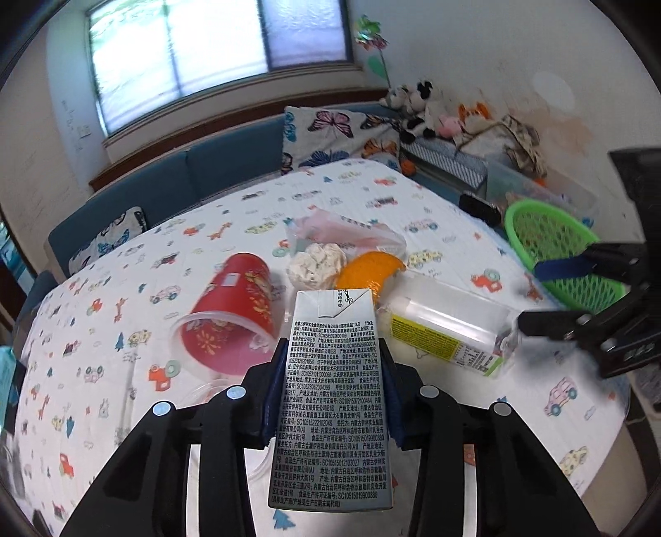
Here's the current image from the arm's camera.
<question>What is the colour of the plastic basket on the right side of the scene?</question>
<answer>Bright green</answer>
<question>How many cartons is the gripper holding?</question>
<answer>The gripper is holding one carton.</answer>
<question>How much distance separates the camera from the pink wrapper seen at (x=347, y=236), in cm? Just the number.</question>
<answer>25.1</answer>
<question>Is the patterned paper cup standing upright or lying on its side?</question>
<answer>The patterned paper cup is lying on its side.</answer>
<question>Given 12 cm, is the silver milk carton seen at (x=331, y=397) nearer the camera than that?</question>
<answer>Yes.</answer>
